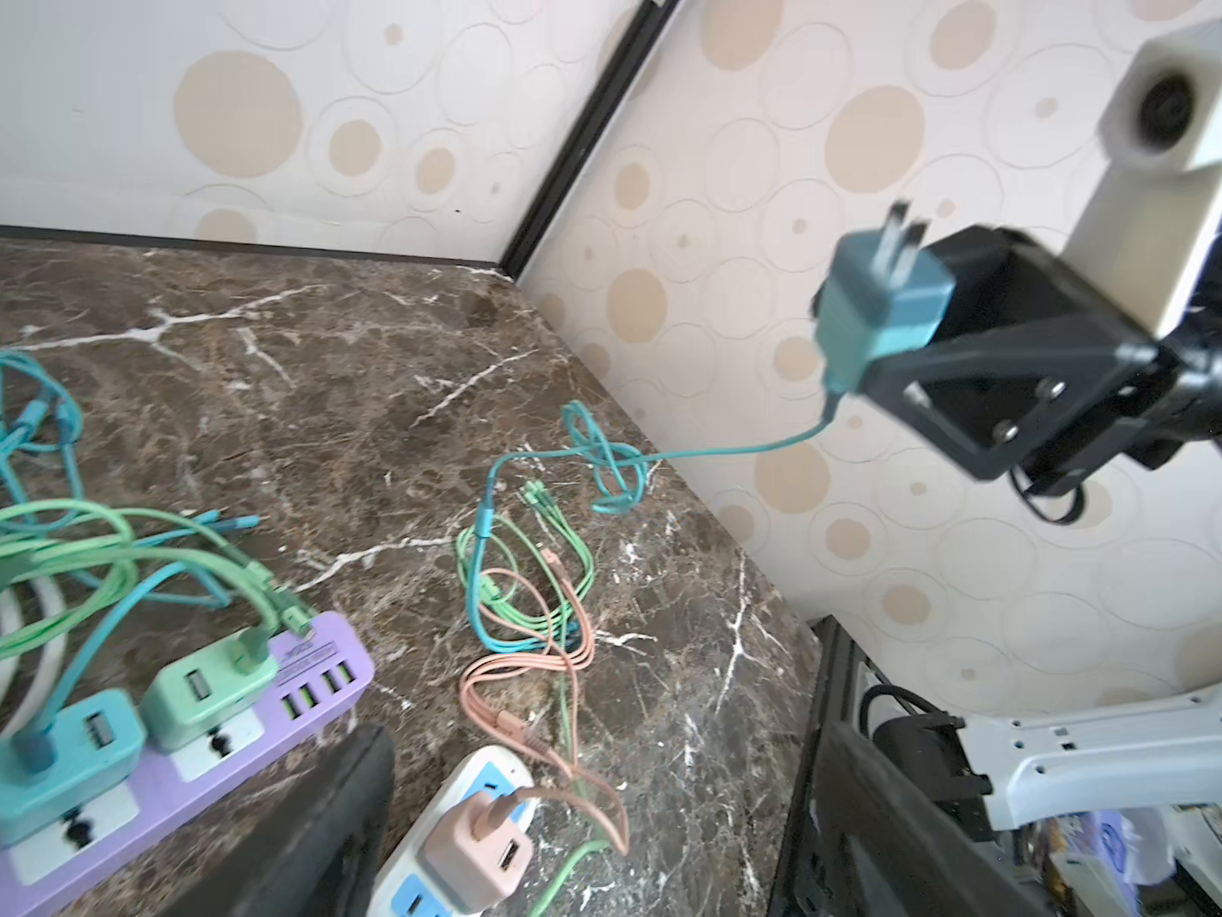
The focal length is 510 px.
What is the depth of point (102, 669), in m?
0.255
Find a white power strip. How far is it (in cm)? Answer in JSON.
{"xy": [407, 889], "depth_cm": 25.2}
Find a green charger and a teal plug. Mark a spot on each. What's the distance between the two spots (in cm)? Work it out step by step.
Green charger: pixel (214, 682), depth ≈ 21.6 cm
Teal plug: pixel (886, 291), depth ≈ 17.0 cm
Difference in the image plane ≈ 29.3 cm
Depth difference = 21.6 − 17.0 = 4.6 cm
Straight-line distance = √(difference in the image plane² + depth difference²) = √(29.3² + 4.6²) = 29.7 cm
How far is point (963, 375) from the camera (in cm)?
18.2
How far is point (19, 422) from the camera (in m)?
0.274
